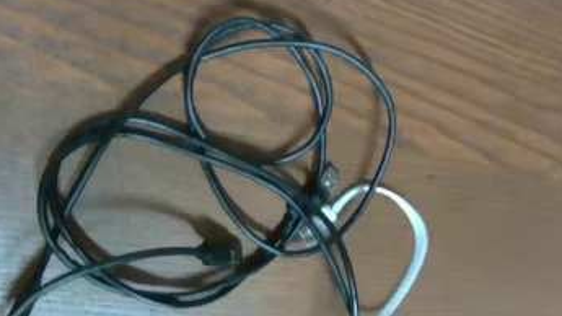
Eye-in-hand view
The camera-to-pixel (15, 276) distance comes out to 28.1 cm.
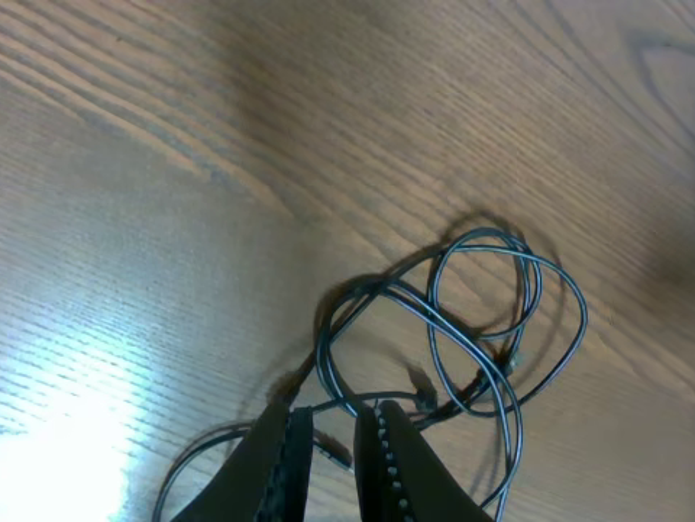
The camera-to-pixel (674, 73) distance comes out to 40.5 cm.
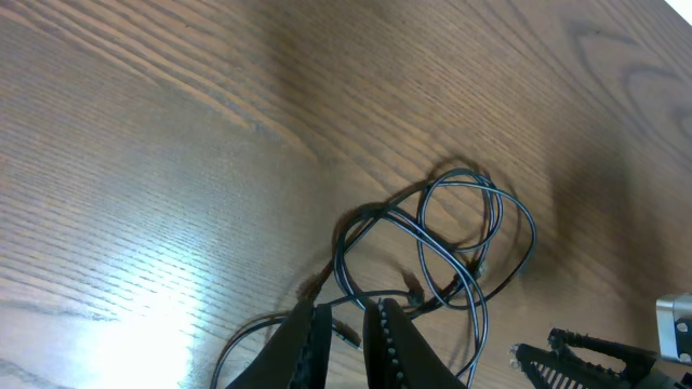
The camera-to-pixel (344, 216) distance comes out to 32.4 cm.
